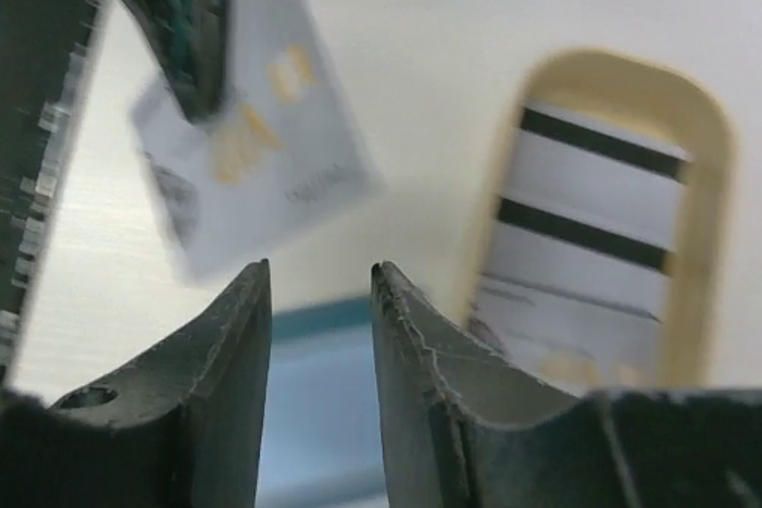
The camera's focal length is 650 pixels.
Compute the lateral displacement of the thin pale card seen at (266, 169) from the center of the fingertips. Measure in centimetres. left by 1.1
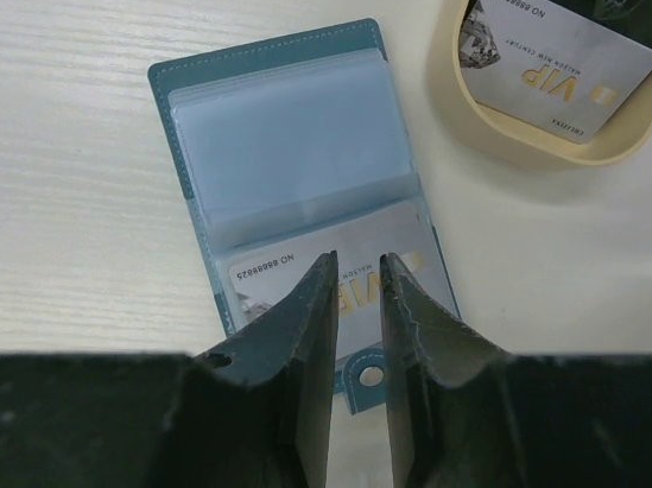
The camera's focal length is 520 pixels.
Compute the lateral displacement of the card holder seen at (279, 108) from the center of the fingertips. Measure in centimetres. left by 3.4
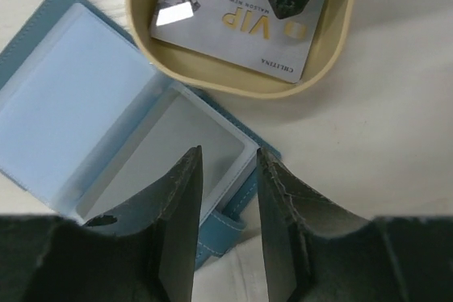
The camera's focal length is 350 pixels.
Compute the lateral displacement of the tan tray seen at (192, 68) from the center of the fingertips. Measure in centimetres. left by 2.1
